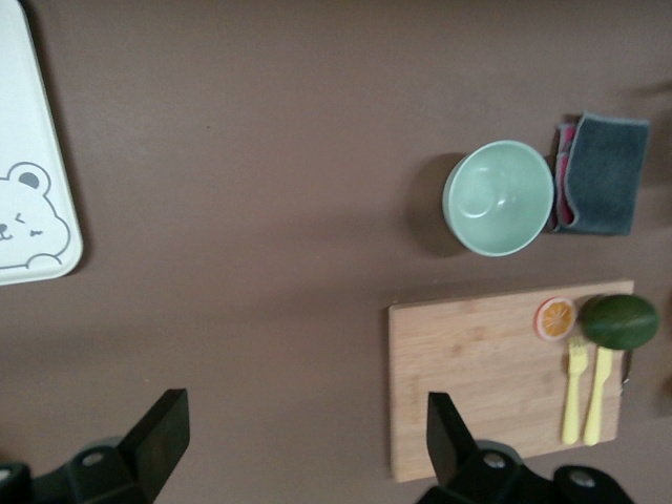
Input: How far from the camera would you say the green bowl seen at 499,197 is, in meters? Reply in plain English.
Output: The green bowl seen at 499,197 sits 0.462 m from the camera.
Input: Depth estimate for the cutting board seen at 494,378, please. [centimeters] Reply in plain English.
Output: The depth of the cutting board seen at 494,378 is 51.4 cm.
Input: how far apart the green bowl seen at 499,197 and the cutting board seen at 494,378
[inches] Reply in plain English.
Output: The straight-line distance between the green bowl seen at 499,197 and the cutting board seen at 494,378 is 9.0 in.
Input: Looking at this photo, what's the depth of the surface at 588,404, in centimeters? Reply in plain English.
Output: Looking through the camera, the surface at 588,404 is about 55.0 cm away.
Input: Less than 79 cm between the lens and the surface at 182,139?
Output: Yes
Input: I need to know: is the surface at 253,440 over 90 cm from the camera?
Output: No
